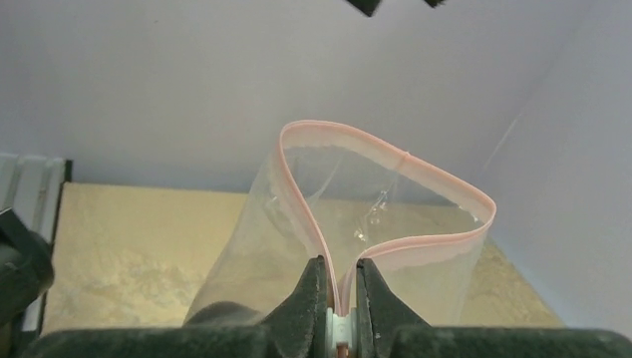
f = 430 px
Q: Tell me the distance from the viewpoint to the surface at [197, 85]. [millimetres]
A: ~587mm
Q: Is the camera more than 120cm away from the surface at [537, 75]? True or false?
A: false
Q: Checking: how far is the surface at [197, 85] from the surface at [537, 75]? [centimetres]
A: ~59.6cm
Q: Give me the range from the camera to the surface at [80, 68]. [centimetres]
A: ~53.2cm
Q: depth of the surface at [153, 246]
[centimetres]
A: ~53.2cm
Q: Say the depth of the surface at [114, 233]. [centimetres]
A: ~52.8cm
